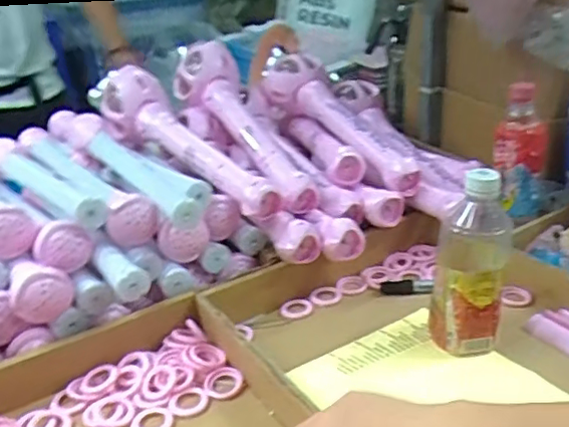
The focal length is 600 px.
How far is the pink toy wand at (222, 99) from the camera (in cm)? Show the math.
Opposite edges: (189, 46), (297, 213)
Physical size ≈ 25.8 cm
Apparent size = √((297 − 189)² + (213 − 46)²) = 199 px
Depth = focal length × physical size ÷ apparent size = 600 × 25.8 ÷ 199 = 77.8 cm
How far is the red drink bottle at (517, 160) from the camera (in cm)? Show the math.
Opposite edges: (532, 82), (515, 221)
Physical size ≈ 17.5 cm
Apparent size = √((532 − 515)² + (221 − 82)²) = 140 px
Depth = focal length × physical size ÷ apparent size = 600 × 17.5 ÷ 140 = 75.0 cm
